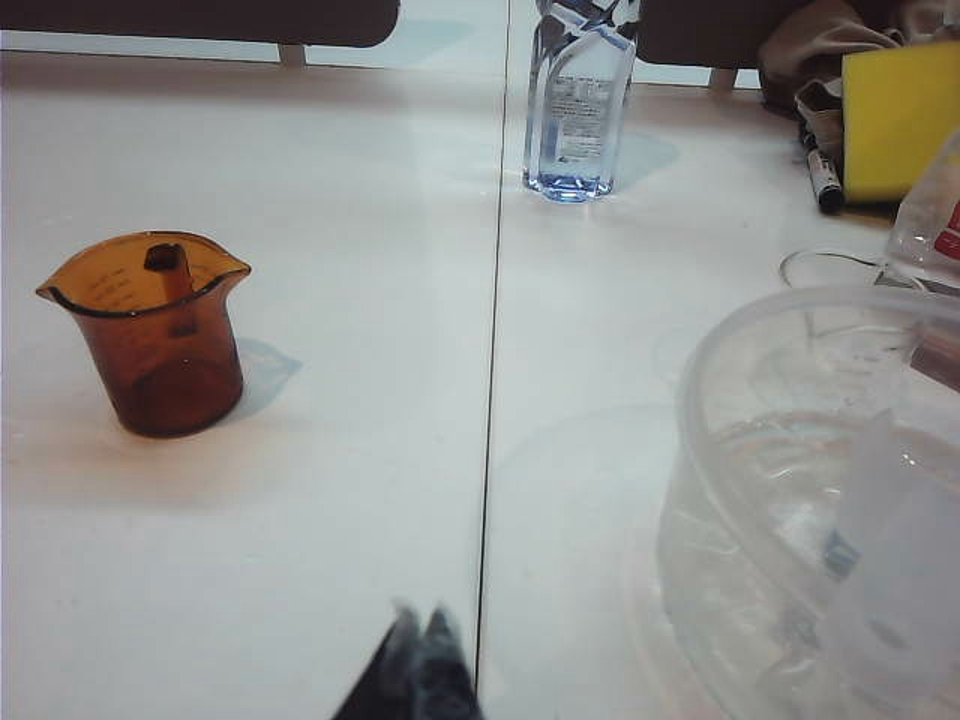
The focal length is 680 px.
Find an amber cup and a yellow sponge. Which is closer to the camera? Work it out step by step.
Amber cup: pixel (144, 293), depth: about 26.8 cm
Yellow sponge: pixel (902, 93), depth: about 43.6 cm
Depths: 26.8 < 43.6
Closer: amber cup
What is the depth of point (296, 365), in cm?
30.8
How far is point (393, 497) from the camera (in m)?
0.252
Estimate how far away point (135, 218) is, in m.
0.406
